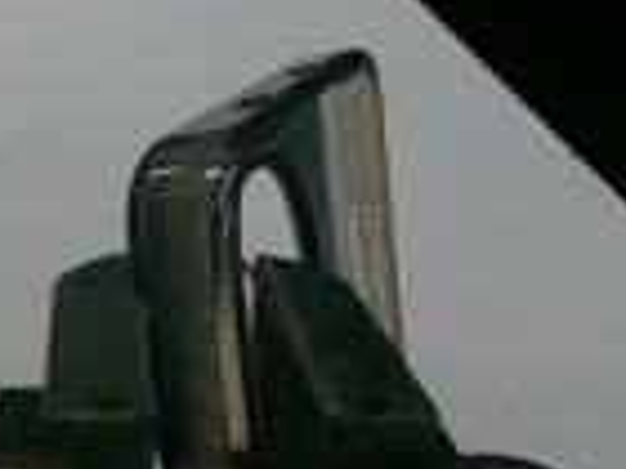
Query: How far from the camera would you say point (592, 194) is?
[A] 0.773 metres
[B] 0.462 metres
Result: B
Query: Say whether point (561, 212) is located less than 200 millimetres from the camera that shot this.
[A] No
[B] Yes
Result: A
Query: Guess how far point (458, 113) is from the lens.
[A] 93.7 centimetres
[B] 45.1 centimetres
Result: B
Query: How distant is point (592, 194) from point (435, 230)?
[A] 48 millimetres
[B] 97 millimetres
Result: B
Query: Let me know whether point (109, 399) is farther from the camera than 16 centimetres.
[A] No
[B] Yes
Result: A
